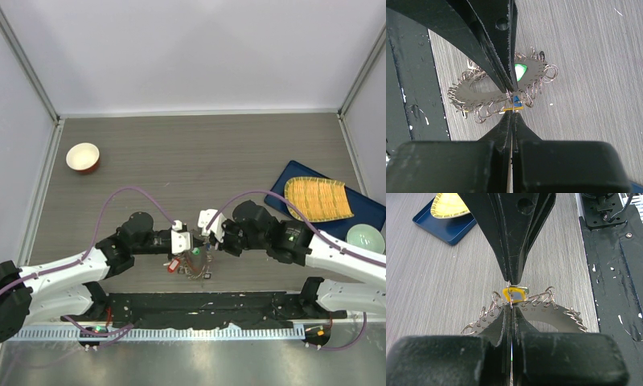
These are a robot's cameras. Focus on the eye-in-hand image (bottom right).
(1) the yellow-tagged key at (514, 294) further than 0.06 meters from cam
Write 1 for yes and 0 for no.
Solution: 1
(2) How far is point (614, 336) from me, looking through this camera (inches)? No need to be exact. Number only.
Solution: 9
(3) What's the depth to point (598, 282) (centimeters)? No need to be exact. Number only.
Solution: 26
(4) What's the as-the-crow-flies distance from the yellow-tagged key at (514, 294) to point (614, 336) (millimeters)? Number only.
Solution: 175
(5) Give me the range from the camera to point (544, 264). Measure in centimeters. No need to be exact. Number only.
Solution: 31
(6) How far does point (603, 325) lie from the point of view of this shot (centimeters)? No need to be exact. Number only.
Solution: 24
